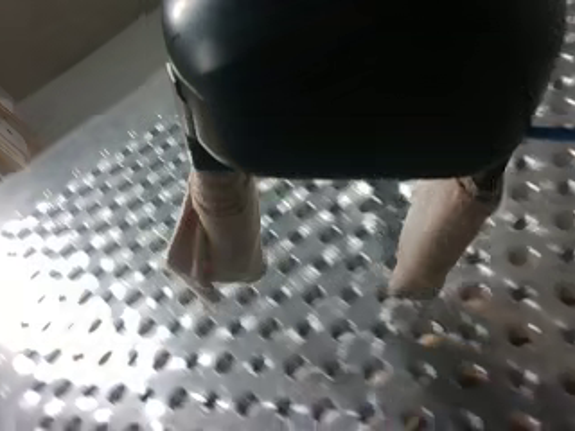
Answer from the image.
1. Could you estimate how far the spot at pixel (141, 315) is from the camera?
23.0 cm
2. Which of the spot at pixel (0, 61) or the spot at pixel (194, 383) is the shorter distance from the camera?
the spot at pixel (194, 383)
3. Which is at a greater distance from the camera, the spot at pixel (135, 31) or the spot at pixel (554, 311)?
the spot at pixel (135, 31)
